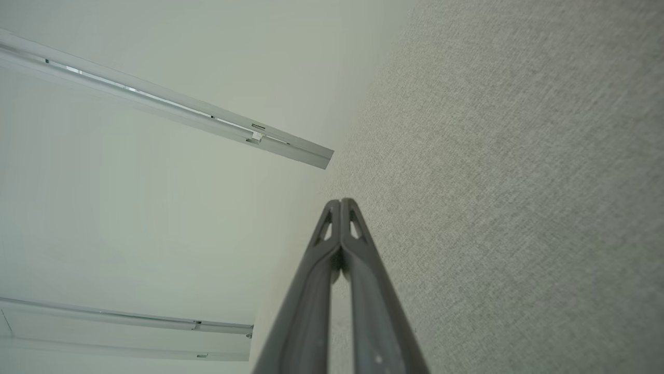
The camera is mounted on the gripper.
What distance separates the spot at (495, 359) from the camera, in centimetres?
12.8
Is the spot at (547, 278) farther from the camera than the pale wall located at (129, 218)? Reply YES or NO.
NO.
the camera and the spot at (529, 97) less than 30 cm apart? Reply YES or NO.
YES.
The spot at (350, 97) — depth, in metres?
0.696
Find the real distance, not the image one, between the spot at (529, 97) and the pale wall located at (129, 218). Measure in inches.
40.1
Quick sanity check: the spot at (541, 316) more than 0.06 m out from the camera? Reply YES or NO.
YES.
